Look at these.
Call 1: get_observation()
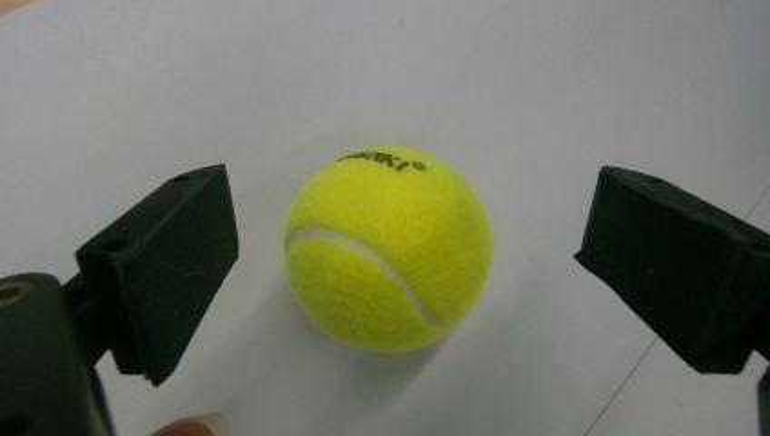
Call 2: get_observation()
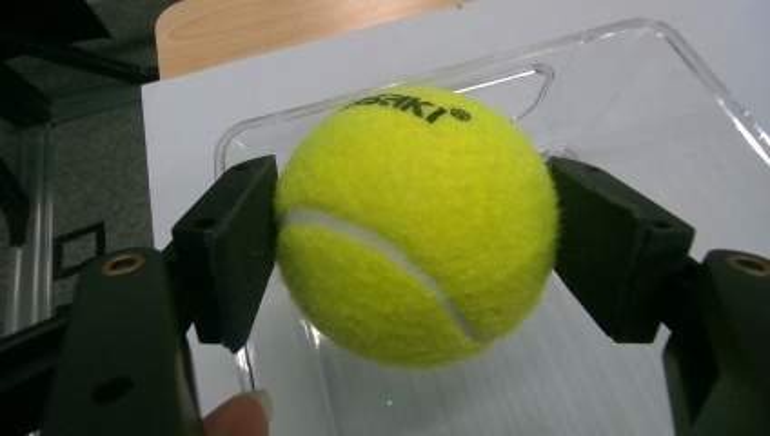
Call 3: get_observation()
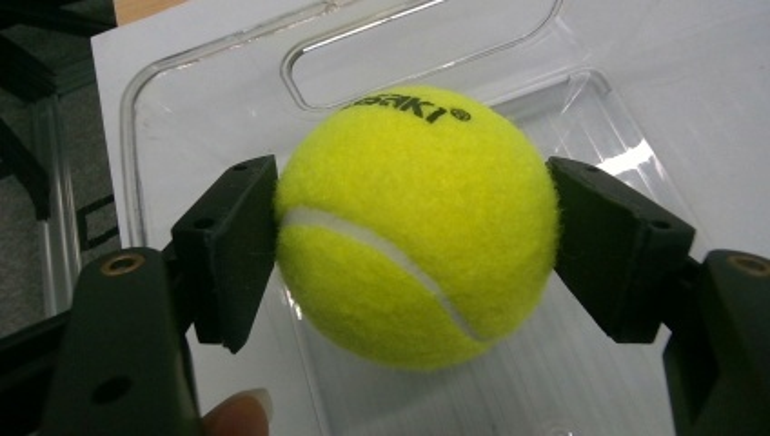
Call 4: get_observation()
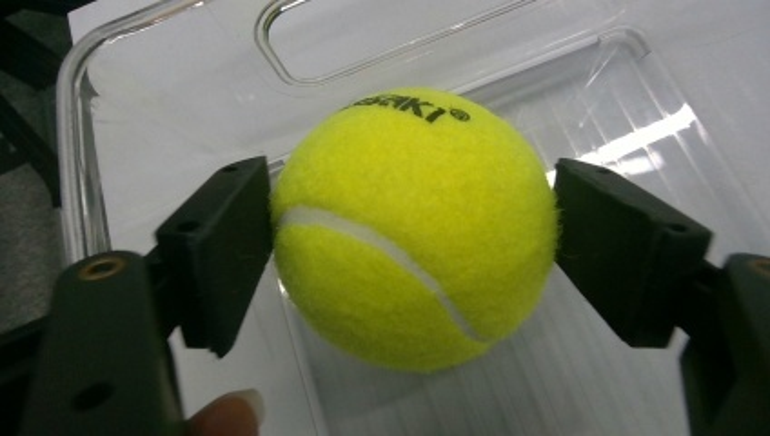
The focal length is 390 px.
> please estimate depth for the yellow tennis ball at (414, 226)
7.5 cm.
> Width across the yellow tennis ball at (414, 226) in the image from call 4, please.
6.7 cm.
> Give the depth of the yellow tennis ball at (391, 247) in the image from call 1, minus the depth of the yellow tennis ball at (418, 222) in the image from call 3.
2.4 cm.
